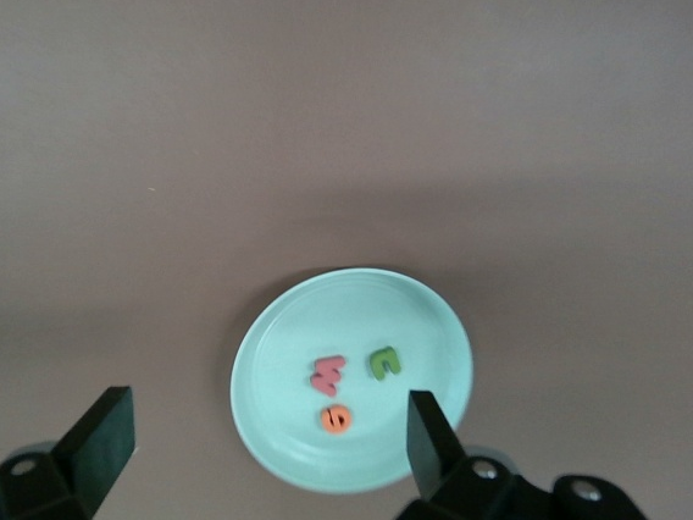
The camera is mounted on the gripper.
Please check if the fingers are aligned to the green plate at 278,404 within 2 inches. No
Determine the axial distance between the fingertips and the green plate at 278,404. The along-axis distance from the fingertips to the green plate at 278,404 works out to 21.8 centimeters.
